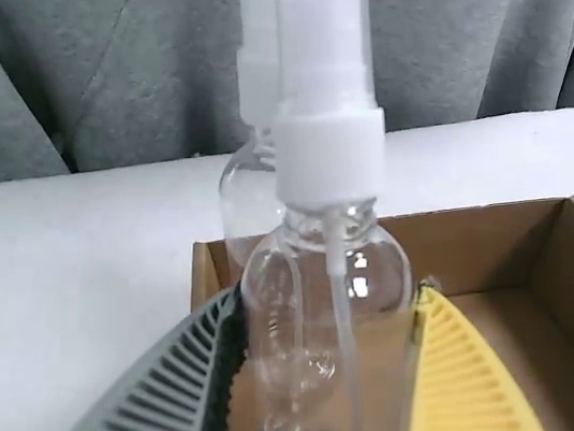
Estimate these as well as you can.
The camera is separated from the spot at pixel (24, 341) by 227 mm.
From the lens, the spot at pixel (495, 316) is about 221 mm away.
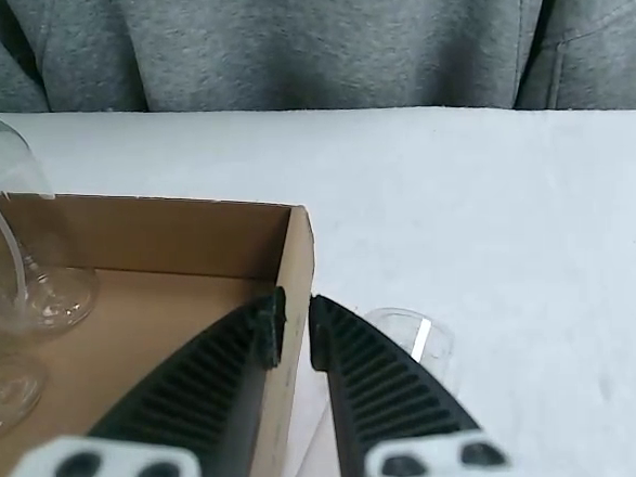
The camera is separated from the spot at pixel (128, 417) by 85 mm.
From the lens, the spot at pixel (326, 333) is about 123 mm away.
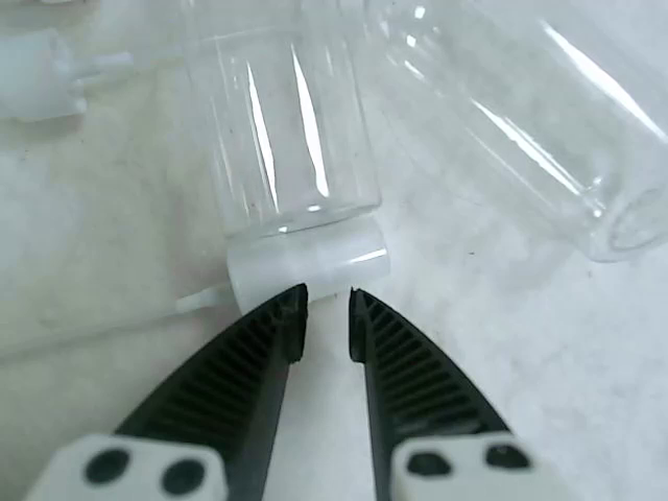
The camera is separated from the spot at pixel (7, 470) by 147 mm.
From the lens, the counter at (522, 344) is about 169 mm away.
